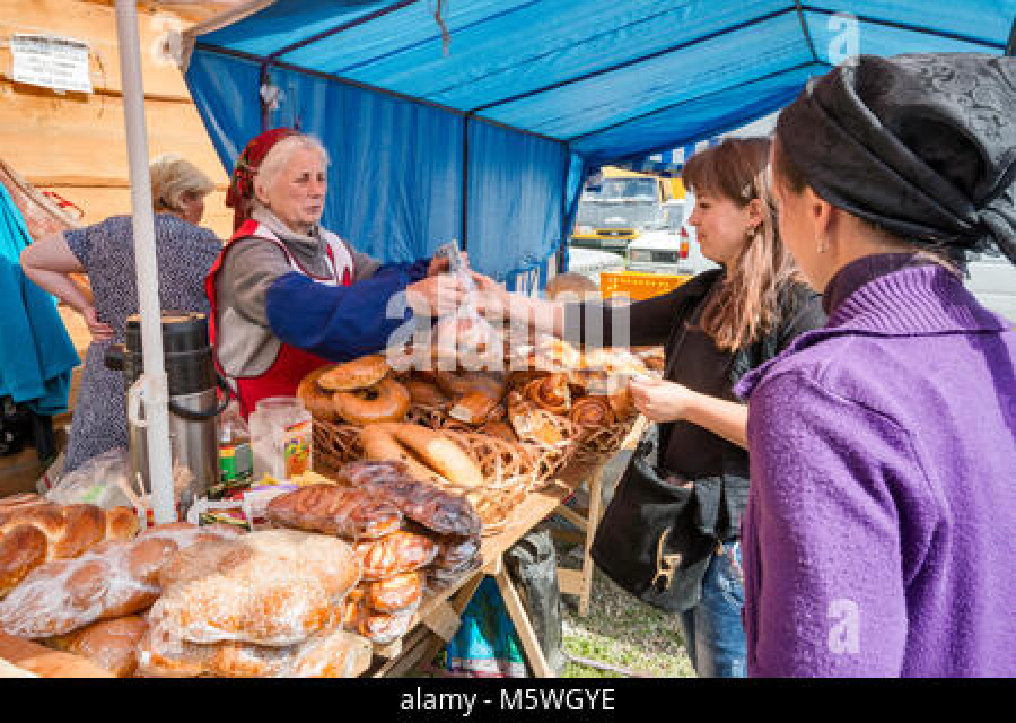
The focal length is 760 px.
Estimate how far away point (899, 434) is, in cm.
72.3
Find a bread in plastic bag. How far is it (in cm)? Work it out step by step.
Pixel: (254, 658)
Endpoints: (138, 658), (371, 654)
Apparent size = √((371 − 138)² + (658 − 654)²) = 233 px
Physical size ≈ 28.9 cm
Depth = focal length × physical size ÷ apparent size = 760 × 28.9 ÷ 233 = 94.3 cm
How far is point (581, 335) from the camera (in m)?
2.11
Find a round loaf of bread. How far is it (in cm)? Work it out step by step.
Pixel: (256, 588)
Endpoints: (152, 608), (357, 572)
Apparent size = √((357 − 152)² + (608 − 572)²) = 208 px
Physical size ≈ 26.1 cm
Depth = focal length × physical size ÷ apparent size = 760 × 26.1 ÷ 208 = 95.4 cm
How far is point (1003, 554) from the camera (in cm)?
75.4
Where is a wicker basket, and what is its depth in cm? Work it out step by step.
Pixel: (473, 441)
Endpoints: (314, 437), (567, 462)
Apparent size = √((567 − 314)² + (462 − 437)²) = 254 px
Physical size ≈ 51.9 cm
Depth = focal length × physical size ÷ apparent size = 760 × 51.9 ÷ 254 = 155.3 cm
